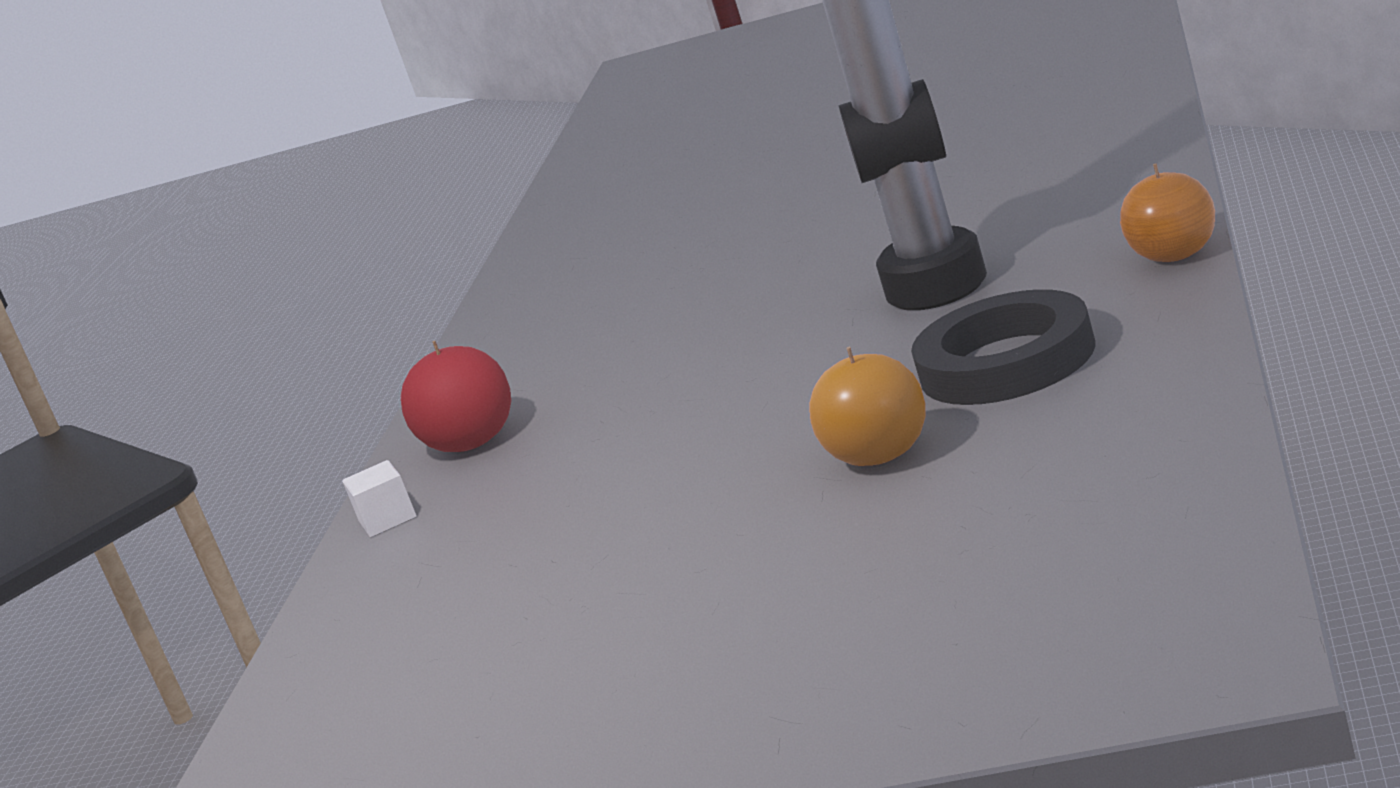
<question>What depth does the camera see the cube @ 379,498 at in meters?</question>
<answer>Close to 1.48 m.</answer>
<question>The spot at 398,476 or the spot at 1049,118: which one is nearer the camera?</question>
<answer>The spot at 398,476, by the look of it.</answer>
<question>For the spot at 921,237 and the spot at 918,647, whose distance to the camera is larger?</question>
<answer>the spot at 921,237</answer>
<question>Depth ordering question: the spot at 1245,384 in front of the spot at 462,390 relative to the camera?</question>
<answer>Yes.</answer>
